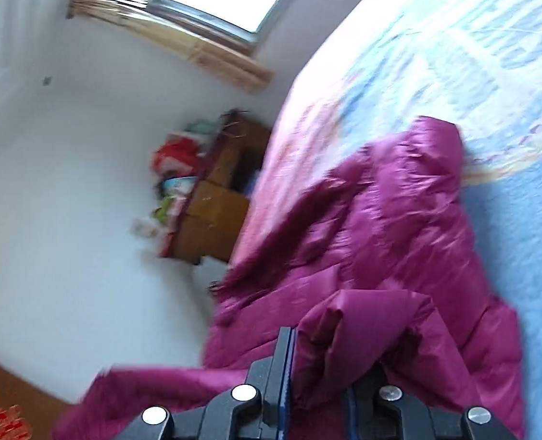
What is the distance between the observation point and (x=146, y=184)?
221.9cm

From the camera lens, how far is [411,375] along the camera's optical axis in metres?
0.08

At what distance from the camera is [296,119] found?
0.69 m

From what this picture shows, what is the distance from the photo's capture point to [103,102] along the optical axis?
2384 mm

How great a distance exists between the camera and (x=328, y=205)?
0.820 feet

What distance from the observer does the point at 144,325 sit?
1.70 meters

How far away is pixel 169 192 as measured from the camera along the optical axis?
203.0cm

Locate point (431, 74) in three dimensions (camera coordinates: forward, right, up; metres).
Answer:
(0.241, 0.153, 0.153)

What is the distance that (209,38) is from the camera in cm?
184.9

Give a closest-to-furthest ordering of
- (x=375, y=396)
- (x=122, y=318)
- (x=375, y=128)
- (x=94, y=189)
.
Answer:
(x=375, y=396), (x=375, y=128), (x=122, y=318), (x=94, y=189)

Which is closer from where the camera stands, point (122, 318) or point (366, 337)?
point (366, 337)

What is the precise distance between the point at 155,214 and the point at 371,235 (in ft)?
6.86

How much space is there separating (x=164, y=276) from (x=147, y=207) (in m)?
0.56

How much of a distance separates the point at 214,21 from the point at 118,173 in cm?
136.5

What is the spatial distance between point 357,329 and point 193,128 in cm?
252.9

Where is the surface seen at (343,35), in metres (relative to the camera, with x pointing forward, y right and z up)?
(0.772, 0.199, 0.582)

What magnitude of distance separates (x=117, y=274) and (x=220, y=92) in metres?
1.53

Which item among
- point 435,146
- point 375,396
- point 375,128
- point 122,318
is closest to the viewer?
point 375,396

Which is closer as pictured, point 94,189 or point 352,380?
point 352,380

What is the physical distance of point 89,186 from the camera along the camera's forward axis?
6.490 ft

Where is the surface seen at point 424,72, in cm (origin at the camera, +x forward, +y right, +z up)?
(25.4, 15.4, 16.2)

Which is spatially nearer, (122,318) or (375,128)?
(375,128)

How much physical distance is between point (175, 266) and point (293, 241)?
1.88 m
